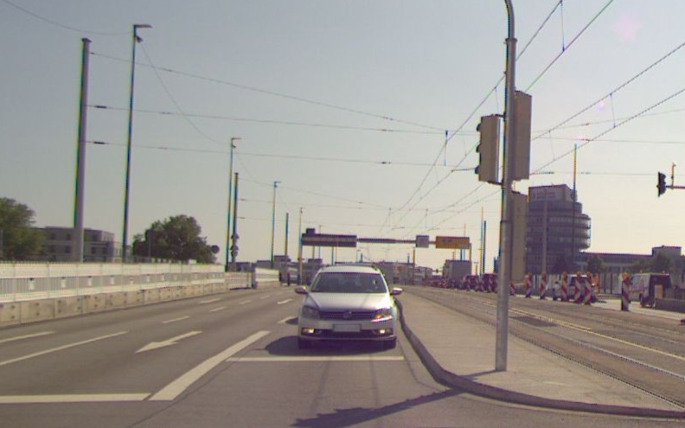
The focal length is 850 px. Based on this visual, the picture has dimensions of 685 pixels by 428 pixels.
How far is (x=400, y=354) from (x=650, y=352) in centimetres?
409

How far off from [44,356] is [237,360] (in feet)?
9.63

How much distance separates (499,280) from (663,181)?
26780 millimetres

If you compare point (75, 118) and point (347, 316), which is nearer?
point (347, 316)

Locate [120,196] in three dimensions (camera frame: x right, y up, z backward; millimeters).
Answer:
(-10068, 738, -43347)

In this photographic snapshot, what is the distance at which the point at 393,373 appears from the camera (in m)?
11.2

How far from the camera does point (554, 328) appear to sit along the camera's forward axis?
17.4 metres

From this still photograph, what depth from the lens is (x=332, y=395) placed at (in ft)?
31.0

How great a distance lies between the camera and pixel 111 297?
3093 centimetres

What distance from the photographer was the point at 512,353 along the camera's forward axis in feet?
41.3

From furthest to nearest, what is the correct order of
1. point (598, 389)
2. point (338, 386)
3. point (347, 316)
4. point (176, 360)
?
point (347, 316)
point (176, 360)
point (338, 386)
point (598, 389)

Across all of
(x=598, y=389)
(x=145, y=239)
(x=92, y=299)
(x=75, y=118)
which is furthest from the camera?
(x=145, y=239)

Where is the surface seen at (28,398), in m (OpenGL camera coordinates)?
(-3.20, -1.87, -9.78)

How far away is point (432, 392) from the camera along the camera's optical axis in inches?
374

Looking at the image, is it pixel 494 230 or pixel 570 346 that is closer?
pixel 494 230

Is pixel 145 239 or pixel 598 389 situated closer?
pixel 598 389

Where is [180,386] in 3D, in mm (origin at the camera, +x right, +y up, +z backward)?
(-1818, -1934, -10461)

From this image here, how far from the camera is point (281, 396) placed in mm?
9553

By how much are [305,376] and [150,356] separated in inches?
140

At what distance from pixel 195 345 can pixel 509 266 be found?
654 centimetres

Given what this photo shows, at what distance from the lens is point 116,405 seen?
30.6ft

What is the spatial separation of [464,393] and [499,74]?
4.28m

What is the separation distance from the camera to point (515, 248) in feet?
37.4
